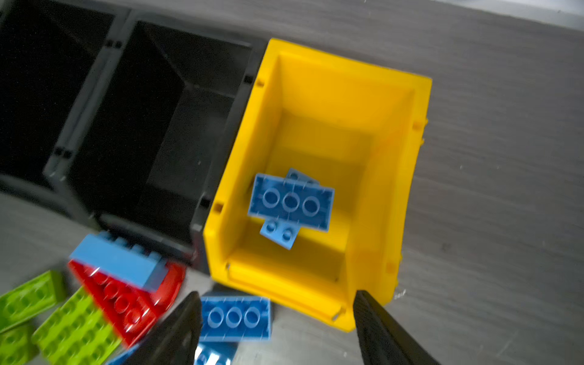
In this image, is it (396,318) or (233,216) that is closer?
(233,216)

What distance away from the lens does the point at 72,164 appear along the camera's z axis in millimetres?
151

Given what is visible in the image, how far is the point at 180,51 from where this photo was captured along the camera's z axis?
0.631ft

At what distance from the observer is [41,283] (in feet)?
0.674

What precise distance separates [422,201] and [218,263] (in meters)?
0.199

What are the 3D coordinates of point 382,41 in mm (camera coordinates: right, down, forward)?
(121, -158, 242)

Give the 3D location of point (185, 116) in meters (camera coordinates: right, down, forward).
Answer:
(-0.108, -0.072, 0.232)

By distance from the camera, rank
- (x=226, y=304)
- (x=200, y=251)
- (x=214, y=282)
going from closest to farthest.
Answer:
(x=200, y=251) → (x=226, y=304) → (x=214, y=282)

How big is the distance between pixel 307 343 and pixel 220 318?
0.082m

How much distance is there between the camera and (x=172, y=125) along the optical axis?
0.758 ft

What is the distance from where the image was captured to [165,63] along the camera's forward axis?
0.670 ft

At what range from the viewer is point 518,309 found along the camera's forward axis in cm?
18.2

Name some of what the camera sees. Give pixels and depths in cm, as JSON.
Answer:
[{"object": "blue brick", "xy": [234, 317], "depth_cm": 18.0}]

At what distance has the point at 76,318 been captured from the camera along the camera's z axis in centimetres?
18.6

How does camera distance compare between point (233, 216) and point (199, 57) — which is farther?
point (199, 57)

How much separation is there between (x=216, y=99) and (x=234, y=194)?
142mm

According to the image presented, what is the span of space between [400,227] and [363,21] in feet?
0.807

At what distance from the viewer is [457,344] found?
18.0cm
